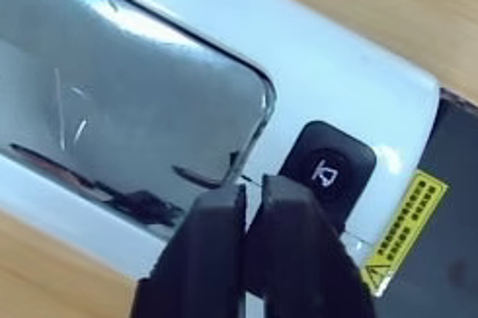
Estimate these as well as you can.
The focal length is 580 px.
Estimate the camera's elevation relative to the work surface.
About 36.4 centimetres.
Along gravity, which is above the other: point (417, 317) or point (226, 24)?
Point (226, 24).
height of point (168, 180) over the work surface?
About 21.9 centimetres.
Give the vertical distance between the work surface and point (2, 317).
About 0.0 centimetres.
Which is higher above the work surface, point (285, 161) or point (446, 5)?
Point (285, 161).
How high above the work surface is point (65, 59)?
About 21.9 centimetres.
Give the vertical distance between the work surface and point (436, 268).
About 16.7 centimetres.
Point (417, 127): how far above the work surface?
About 21.1 centimetres.
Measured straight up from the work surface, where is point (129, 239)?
About 21.2 centimetres.
